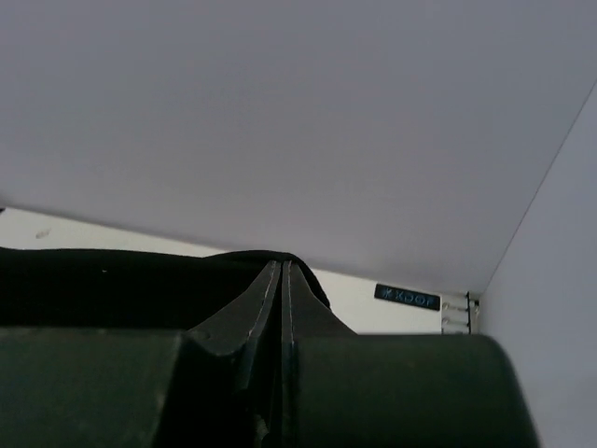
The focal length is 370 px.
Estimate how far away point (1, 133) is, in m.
0.690
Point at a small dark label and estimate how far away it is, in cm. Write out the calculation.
Location: (386, 293)
Edge pixels: (375, 290), (440, 303)
Apparent span = √((440 - 375)² + (303 - 290)²) = 66 px
True span ≈ 11.2 cm
Depth = focal length × true span / apparent span = 370 × 11.2 / 66 = 62.8 cm
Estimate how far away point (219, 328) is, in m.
0.080
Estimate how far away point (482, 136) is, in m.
0.452
